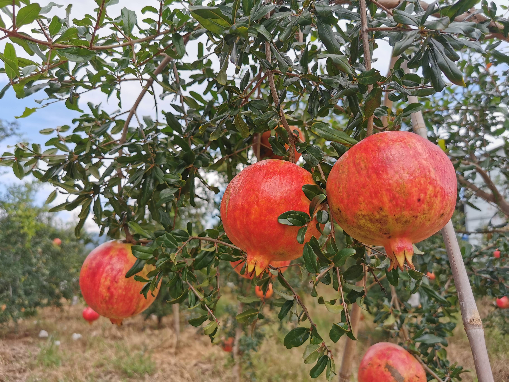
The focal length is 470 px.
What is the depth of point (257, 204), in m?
0.390
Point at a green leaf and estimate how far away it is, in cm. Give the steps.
Pixel: (333, 134)
Edge pixels: (311, 128), (356, 140)
Size in pixels = √((356 - 311)² + (140 - 128)²) = 47 px
Physical size ≈ 4.1 cm
Depth = focal length · physical size / size in pixels = 470 · 4.1 / 47 = 41.0 cm
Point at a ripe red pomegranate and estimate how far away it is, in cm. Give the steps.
Pixel: (393, 192)
Edge pixels: (329, 202), (455, 182)
Size in pixels = √((455 - 329)² + (202 - 182)²) = 128 px
Physical size ≈ 9.8 cm
Depth = focal length · physical size / size in pixels = 470 · 9.8 / 128 = 36.0 cm
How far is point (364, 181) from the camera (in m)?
0.358
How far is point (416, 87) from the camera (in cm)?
43.4
